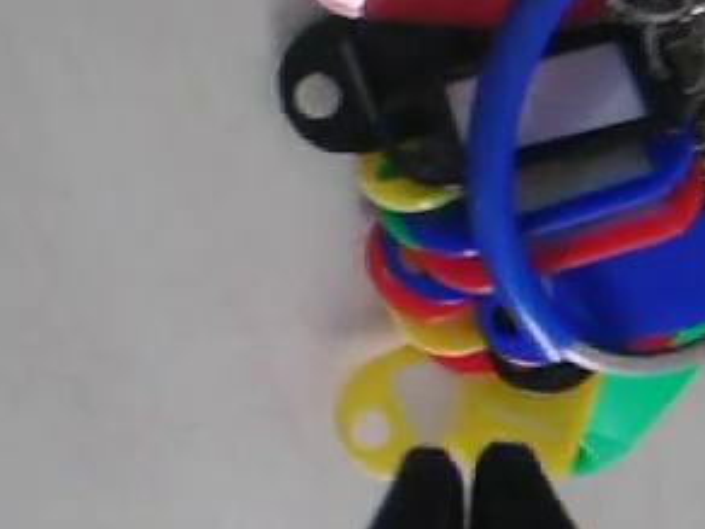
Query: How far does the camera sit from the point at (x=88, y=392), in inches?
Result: Approximately 7.8 in
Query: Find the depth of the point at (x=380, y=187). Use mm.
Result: Approximately 179 mm
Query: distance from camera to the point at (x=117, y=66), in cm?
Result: Approximately 17.7 cm
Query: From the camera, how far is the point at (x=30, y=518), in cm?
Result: Approximately 20.8 cm
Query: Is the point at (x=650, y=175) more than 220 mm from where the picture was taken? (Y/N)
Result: N
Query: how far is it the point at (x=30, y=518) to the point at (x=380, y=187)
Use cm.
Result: Approximately 8.4 cm
